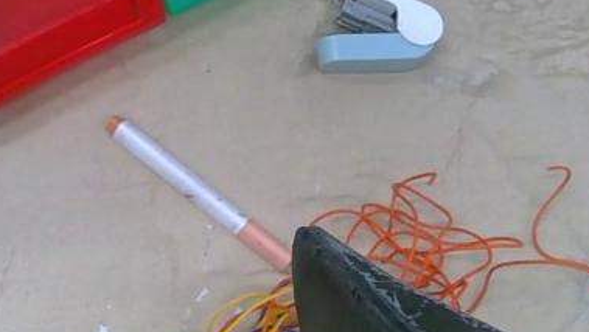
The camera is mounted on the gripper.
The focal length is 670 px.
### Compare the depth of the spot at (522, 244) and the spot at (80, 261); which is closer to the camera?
the spot at (80, 261)

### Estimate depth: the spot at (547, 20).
17.4 inches

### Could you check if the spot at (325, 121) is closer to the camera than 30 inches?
yes

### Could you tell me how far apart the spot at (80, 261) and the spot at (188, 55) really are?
5.3 inches

